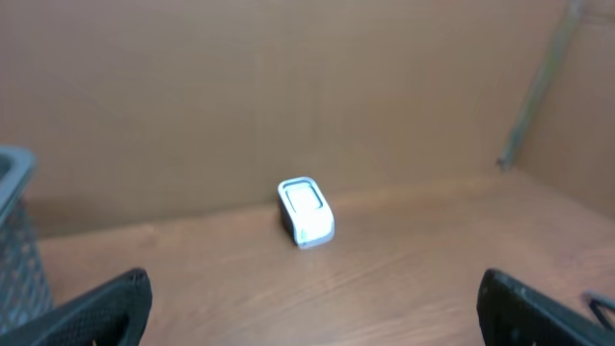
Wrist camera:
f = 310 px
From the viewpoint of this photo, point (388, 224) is 74.3 cm away.
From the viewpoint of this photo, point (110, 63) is 52.1 cm away.
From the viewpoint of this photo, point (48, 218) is 61.3 cm away.
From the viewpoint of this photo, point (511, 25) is 76.9 cm away.
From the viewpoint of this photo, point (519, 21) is 77.1 cm away.
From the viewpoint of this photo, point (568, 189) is 91.0 cm away.
